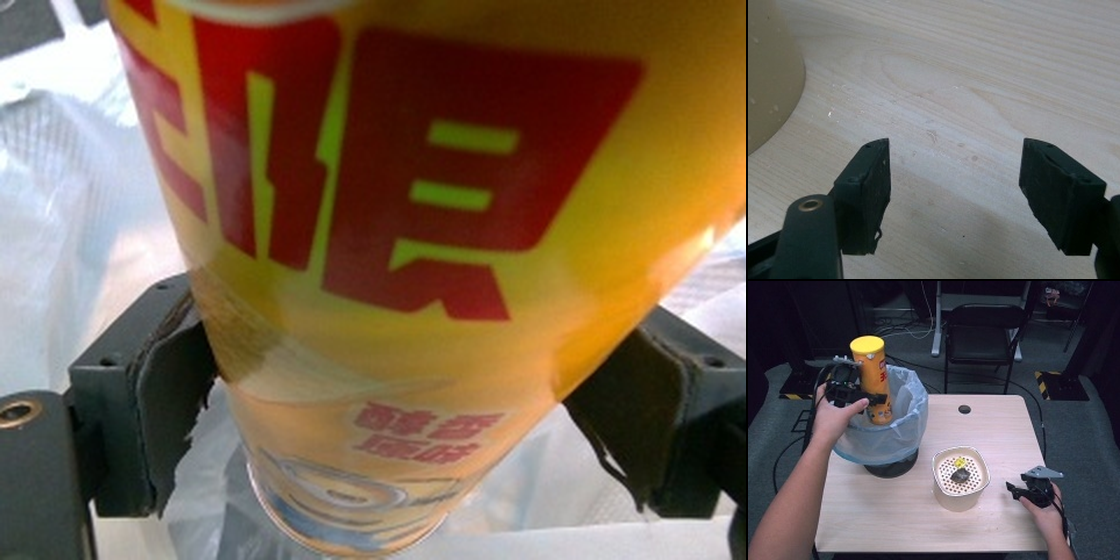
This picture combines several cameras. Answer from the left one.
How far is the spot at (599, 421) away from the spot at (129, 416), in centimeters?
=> 7.8 cm
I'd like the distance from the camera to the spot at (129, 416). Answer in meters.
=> 0.068 m
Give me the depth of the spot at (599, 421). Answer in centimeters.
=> 9.2 cm
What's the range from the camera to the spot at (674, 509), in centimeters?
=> 7.9 cm
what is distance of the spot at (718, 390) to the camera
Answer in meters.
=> 0.073 m
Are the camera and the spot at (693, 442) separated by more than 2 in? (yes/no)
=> yes
